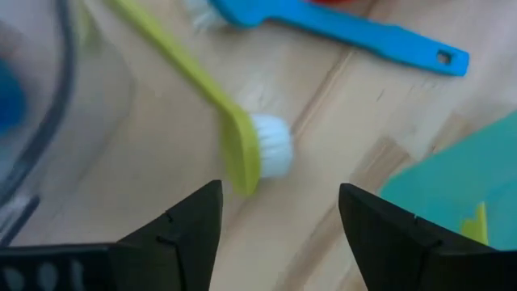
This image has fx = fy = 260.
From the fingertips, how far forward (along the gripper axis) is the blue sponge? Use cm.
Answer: 2.9
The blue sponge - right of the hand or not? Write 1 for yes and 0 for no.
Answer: 0
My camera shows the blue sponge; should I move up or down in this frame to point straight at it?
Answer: up
